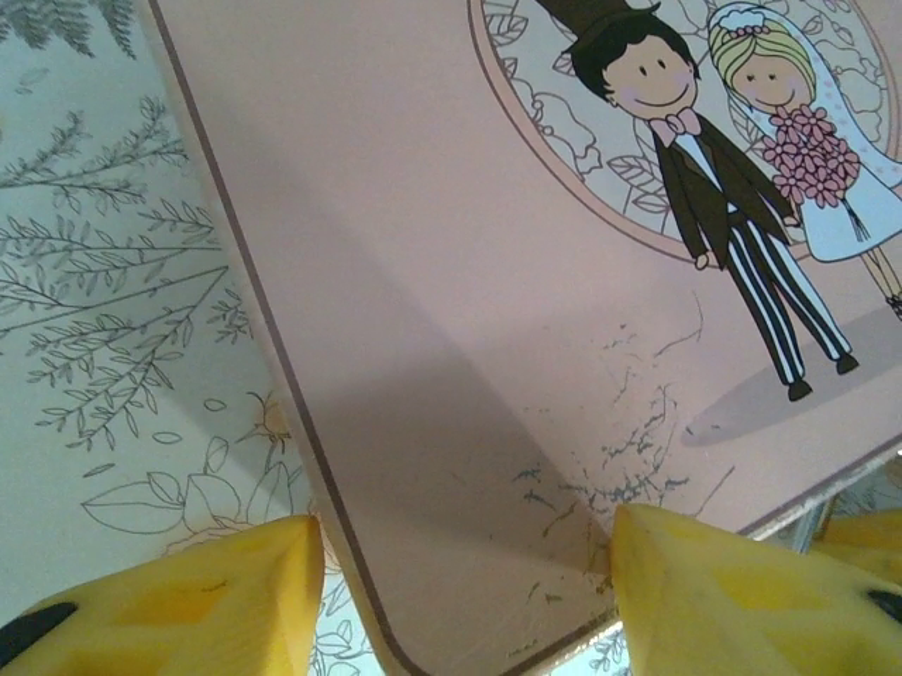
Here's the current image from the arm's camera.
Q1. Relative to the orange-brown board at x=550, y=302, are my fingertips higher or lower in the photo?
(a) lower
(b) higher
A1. a

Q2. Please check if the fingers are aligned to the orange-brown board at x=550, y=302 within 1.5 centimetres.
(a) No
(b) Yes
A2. a

